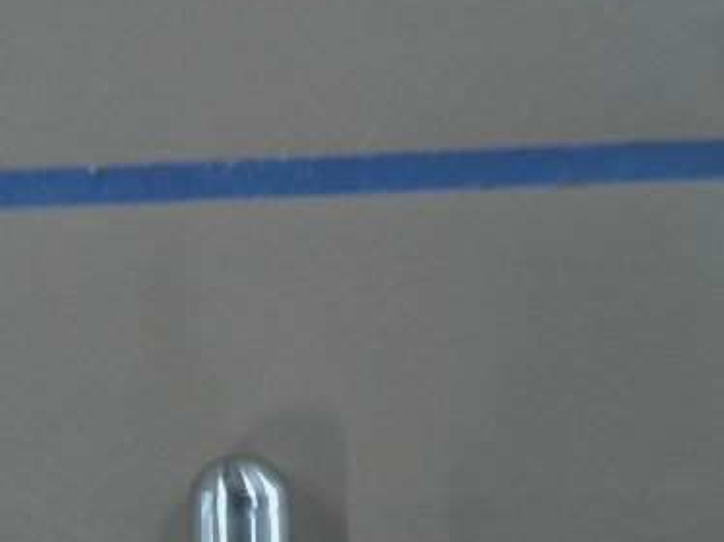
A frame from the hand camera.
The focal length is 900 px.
Please report the distance between the lens and the spot at (409, 49). Round it.
23 centimeters
What's the distance between the spot at (515, 198) and the spot at (345, 506)? Round it.
9 centimeters
Any idea how far the spot at (331, 370) is from the spot at (53, 33)? Round it.
11 centimeters
Please report the distance between the lens and the spot at (53, 33). Round it.
23 centimeters
Depth to the spot at (345, 506), please. Round it.
22 centimeters
